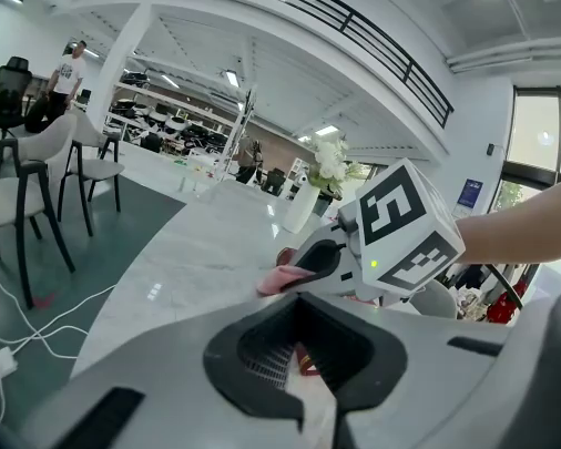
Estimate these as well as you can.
the red book located at (299, 358) depth estimate:
0.17 m
depth reading for the surface at (295, 80):
2.59 m
straight-line distance the red book located at (299, 358) to the surface at (386, 83):
2.91 m
lens-to-cloth located at (281, 281) distance:
0.20 m
nearer item, the surface at (334, 227) vs the surface at (386, 83):
the surface at (334, 227)
